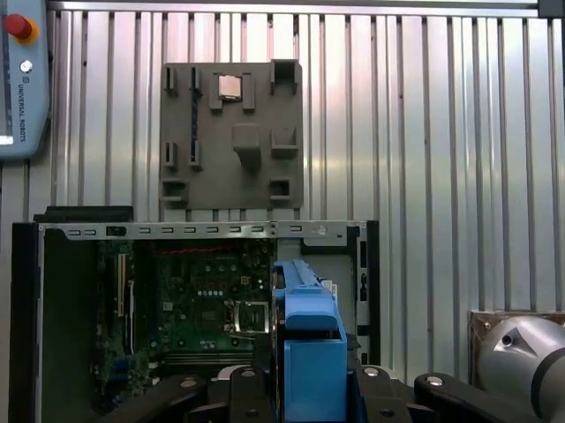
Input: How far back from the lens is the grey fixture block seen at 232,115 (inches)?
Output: 20.3 inches
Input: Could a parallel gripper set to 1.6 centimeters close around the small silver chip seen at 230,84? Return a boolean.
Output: false
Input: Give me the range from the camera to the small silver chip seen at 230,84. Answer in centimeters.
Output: 50.9 centimeters
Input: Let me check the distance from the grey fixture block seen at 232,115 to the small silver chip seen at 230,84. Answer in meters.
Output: 0.044 meters
